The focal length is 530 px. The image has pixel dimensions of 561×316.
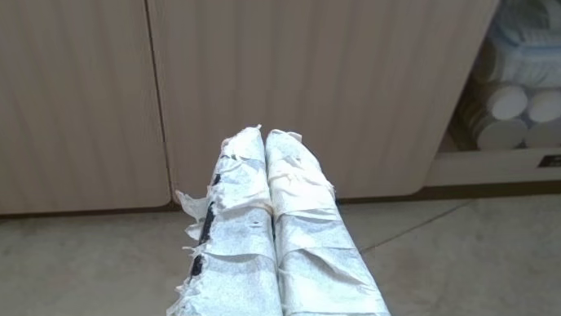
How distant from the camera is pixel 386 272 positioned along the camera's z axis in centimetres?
89.8

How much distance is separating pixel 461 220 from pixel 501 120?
18.7 cm

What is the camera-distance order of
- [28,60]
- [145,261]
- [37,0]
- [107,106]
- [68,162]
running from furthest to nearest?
[145,261] → [68,162] → [107,106] → [28,60] → [37,0]

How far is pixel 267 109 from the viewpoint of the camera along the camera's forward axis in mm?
758

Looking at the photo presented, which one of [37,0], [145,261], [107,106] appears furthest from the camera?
[145,261]

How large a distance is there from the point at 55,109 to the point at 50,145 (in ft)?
0.243

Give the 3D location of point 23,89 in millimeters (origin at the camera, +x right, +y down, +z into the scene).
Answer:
(-339, -91, 674)

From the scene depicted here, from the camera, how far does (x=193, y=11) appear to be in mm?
627

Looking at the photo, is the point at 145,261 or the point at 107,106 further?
the point at 145,261

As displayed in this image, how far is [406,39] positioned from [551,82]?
31.1 centimetres

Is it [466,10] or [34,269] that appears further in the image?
[34,269]

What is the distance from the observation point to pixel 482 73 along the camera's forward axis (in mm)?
901

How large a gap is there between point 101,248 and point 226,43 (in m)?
0.435

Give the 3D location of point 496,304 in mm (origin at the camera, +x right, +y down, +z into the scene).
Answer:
(339, 233, 872)

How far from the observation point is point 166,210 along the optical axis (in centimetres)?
94.2

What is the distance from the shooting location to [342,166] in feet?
2.861

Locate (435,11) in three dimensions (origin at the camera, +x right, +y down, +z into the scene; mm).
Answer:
(187, -177, 681)

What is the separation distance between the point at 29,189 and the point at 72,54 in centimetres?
28.6

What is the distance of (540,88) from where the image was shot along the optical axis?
0.898 meters

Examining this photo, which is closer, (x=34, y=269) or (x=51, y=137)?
(x=51, y=137)

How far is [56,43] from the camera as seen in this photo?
632mm

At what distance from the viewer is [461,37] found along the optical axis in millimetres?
717

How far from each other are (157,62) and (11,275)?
1.482 feet
